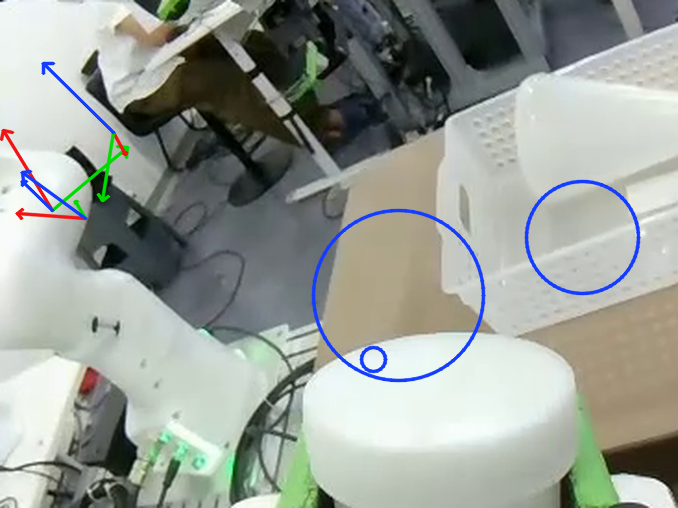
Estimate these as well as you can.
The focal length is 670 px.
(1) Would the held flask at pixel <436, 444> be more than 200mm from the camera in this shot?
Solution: No.
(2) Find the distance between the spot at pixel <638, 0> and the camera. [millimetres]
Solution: 2351mm.
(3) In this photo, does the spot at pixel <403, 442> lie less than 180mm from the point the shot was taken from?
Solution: Yes.
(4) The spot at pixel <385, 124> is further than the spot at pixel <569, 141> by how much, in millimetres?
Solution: 2249mm.
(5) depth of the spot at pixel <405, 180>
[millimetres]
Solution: 690mm.
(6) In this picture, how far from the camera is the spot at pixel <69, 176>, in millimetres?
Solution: 696mm.
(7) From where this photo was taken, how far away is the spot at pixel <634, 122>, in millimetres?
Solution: 444mm.
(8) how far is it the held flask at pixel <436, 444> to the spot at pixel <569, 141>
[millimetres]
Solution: 403mm.
